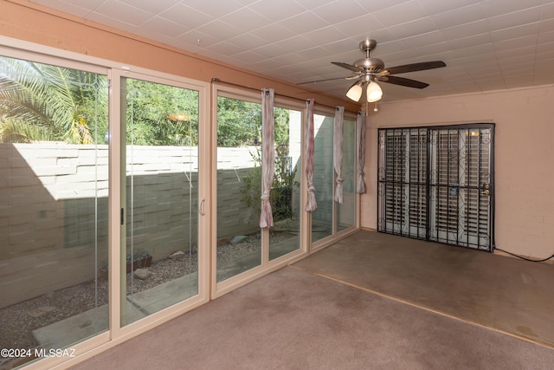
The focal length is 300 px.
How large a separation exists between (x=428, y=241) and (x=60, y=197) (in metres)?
5.31

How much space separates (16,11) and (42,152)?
902mm

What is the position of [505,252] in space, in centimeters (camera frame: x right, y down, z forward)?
(350, 103, 464)

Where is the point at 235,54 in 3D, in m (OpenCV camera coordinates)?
(-0.41, -1.30, 3.02)

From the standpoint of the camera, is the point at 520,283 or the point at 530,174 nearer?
the point at 520,283

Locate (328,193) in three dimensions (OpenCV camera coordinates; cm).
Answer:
(87, 15, 515)

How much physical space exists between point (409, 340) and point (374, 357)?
399mm

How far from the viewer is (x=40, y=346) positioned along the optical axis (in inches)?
85.8

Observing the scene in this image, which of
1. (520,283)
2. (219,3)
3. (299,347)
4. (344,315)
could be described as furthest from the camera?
(520,283)

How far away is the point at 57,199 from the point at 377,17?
2697 millimetres

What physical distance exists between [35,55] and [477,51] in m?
3.67

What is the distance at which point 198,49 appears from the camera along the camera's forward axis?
2.89 m

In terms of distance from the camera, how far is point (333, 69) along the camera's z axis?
11.6ft

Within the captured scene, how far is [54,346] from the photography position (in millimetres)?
2234

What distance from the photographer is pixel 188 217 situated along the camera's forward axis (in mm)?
3039

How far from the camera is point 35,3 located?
2.01m

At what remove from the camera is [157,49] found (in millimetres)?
2697

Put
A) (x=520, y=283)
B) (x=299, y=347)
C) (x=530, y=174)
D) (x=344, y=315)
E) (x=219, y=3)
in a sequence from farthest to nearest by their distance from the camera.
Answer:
(x=530, y=174) → (x=520, y=283) → (x=344, y=315) → (x=299, y=347) → (x=219, y=3)

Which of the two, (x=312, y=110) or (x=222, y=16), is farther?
(x=312, y=110)

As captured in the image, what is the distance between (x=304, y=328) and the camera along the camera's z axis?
8.77ft

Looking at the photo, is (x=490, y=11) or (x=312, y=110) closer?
(x=490, y=11)

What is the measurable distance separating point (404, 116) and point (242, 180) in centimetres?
347

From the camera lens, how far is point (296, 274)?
390 cm
